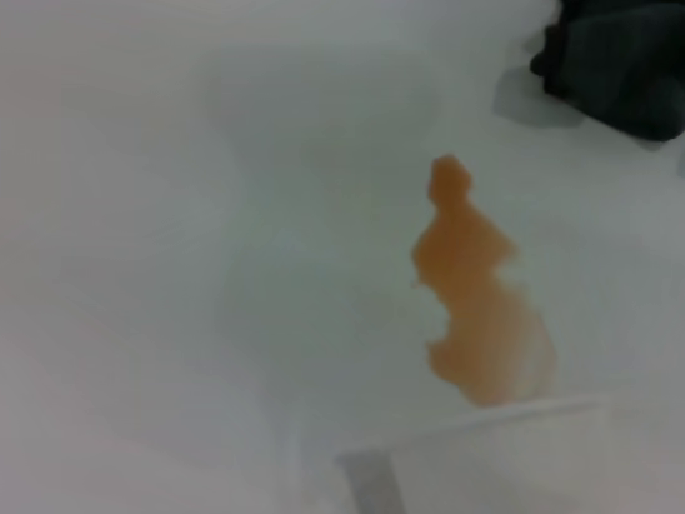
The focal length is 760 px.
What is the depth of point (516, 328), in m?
0.299
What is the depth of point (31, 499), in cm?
25.1
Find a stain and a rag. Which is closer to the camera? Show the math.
Stain: pixel (474, 289), depth: about 30.5 cm
Rag: pixel (651, 64), depth: about 34.2 cm
Comparison: 30.5 < 34.2
Answer: stain
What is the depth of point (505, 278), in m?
0.309
